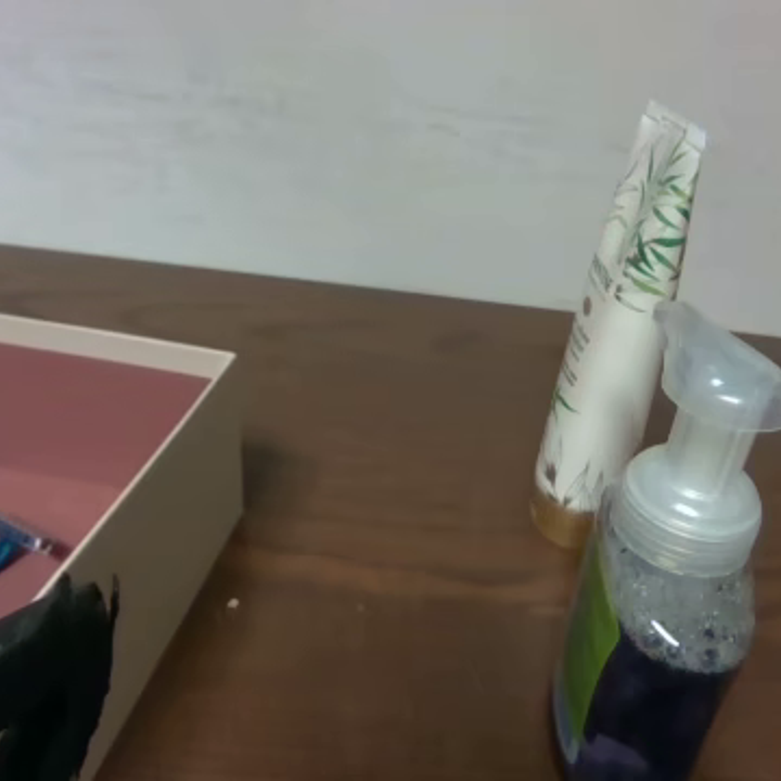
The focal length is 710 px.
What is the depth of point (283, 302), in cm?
56.6
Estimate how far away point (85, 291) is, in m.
0.546
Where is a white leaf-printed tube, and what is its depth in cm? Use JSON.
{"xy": [606, 380], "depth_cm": 30.8}
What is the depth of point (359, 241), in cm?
58.7
